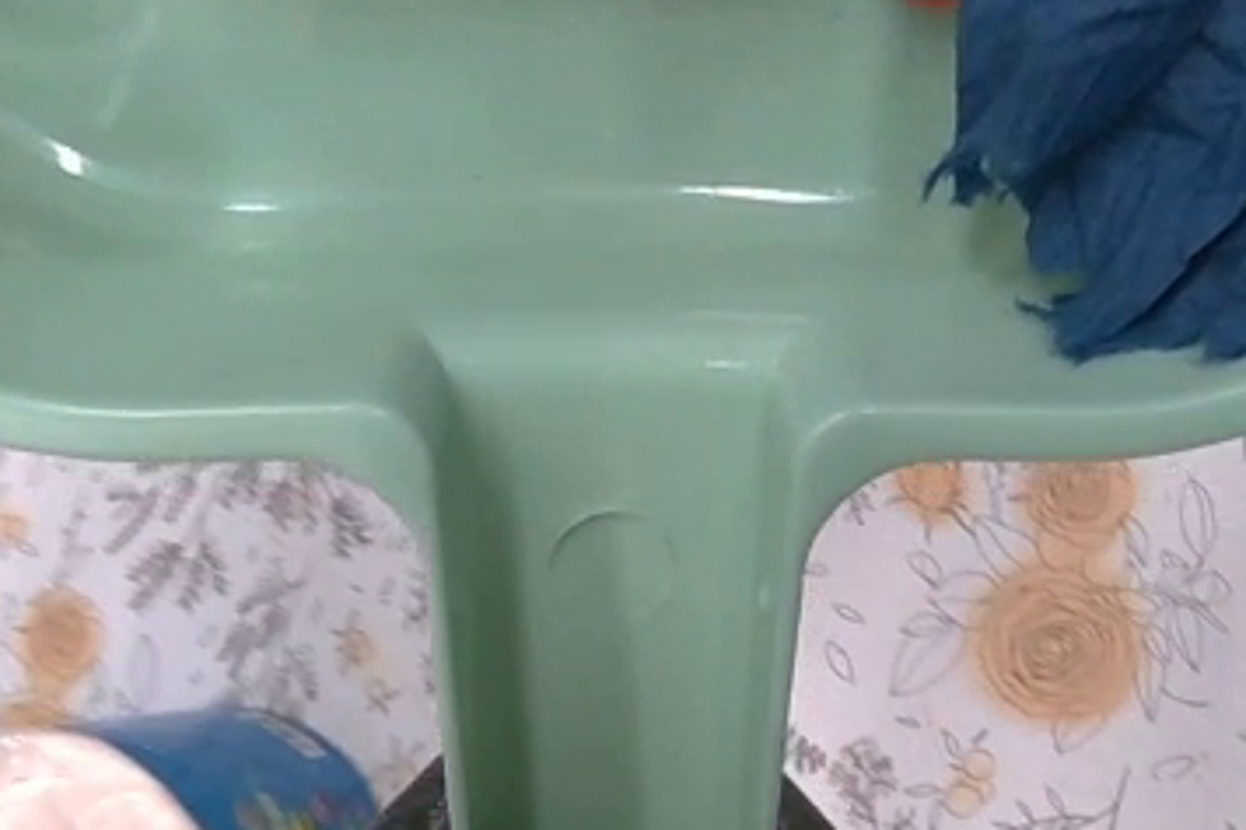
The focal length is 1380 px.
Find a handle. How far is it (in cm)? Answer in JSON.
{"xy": [621, 555], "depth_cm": 10.1}
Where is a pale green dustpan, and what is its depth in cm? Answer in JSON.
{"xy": [43, 92], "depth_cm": 11.3}
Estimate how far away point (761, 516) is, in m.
0.099
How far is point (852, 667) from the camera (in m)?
0.378
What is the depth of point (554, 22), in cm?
11.3
